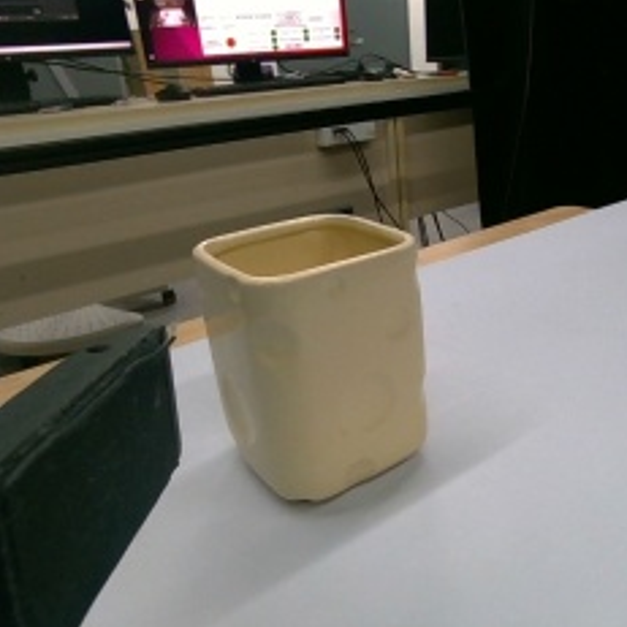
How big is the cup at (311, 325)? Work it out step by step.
Physical size ≈ 13.4 cm
Endpoints: (302, 219), (328, 497)
Size in the image = √((328 − 302)² + (497 − 219)²) = 279 px
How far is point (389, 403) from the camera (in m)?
0.264
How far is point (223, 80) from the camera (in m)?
1.877
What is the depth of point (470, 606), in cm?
21.0
